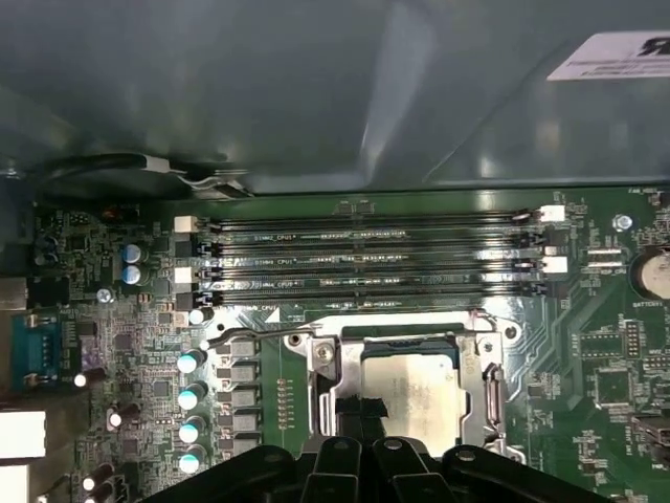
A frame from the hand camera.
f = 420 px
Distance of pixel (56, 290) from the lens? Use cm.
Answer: Roughly 17.5 centimetres.
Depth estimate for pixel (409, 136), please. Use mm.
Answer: Roughly 117 millimetres.
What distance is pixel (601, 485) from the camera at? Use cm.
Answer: Roughly 18.2 centimetres.
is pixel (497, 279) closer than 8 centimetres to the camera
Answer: No.
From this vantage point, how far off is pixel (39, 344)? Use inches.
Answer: Roughly 6.8 inches.
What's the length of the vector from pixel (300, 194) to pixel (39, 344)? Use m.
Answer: Roughly 0.128 metres.
